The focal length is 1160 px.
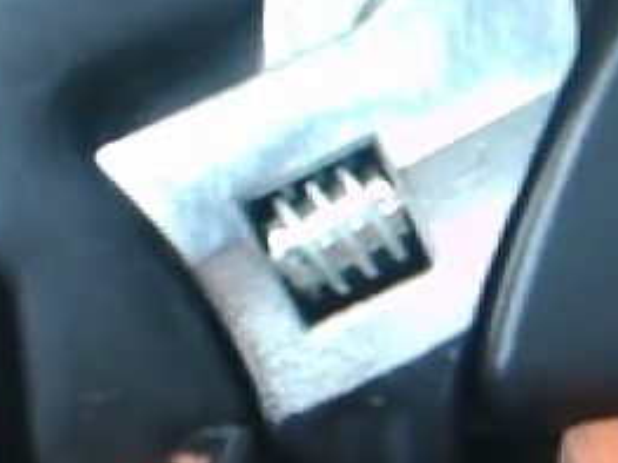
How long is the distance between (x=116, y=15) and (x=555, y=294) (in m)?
0.050

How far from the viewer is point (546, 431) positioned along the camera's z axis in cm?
11.5

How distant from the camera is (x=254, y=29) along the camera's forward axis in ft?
0.376

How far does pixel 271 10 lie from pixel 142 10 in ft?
0.040

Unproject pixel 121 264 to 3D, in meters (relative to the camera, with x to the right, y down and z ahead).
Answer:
(-0.018, 0.003, 0.115)

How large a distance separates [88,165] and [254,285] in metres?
0.020

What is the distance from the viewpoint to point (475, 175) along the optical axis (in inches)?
4.45

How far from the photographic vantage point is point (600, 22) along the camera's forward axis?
0.369 feet

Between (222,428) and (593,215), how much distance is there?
4.2 cm

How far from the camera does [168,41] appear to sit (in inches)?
4.49

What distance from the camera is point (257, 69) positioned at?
0.378 feet

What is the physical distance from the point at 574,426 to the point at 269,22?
2.00 inches

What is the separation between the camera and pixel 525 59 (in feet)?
0.366

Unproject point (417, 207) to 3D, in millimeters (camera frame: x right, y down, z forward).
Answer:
(11, -2, 114)

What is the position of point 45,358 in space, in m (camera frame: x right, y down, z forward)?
(-0.025, 0.012, 0.116)

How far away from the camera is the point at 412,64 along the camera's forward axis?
112 millimetres

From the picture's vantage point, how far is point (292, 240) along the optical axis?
11.4 centimetres
